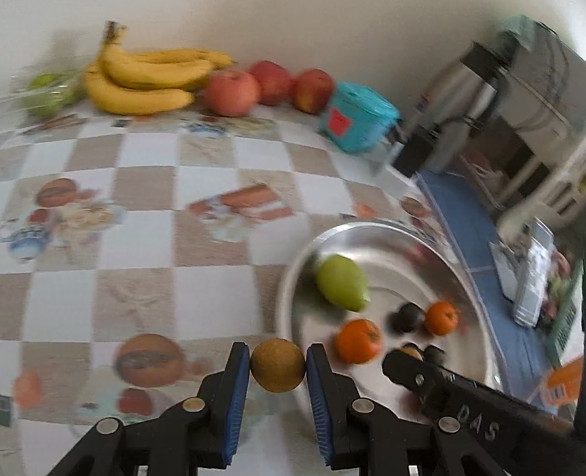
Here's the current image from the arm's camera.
What's the depth of the checked tablecloth at (138, 208) in this frame in centimetres? Leave out the unit.
Answer:
23.5
Next, the distance between the small brown round fruit at (278, 365) and the checked tablecloth at (138, 208). In centimetres, please. Leave out the unit.
Answer:
20.2
What's the depth to the bananas at (147, 79) in centimetres? Leave out the unit.
Answer:
29.0
how far away is the small brown round fruit at (278, 365) from the camera in this shot
In centimetres, please. Leave out the unit.
Answer:
10.8
Tell me if the surface at (160, 336) is beyond 30 centimeters from the camera. True or false?
Answer:
False.
Find the distance between the surface at (301, 362) and the camera. In centimetres, please. Leave out the unit.
Answer:
11.3
Estimate how far from the lens the surface at (230, 385) is. In centimetres, please. Leave out the unit.
Answer:
7.8
